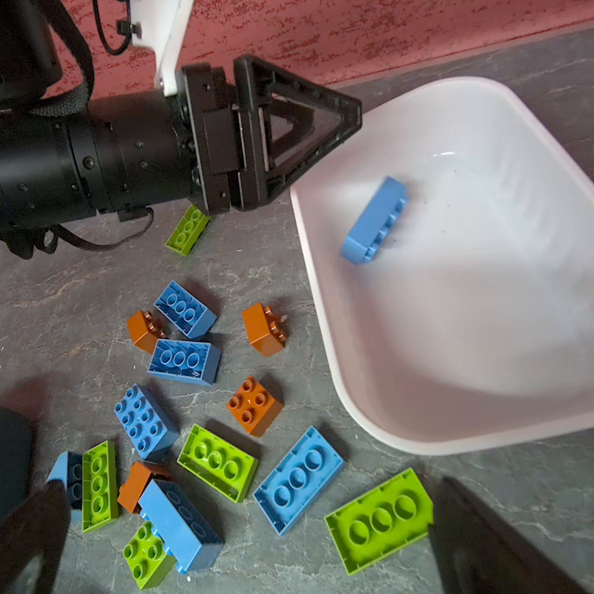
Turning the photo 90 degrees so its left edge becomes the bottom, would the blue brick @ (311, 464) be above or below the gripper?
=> above
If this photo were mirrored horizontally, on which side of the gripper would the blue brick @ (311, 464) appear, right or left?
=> left
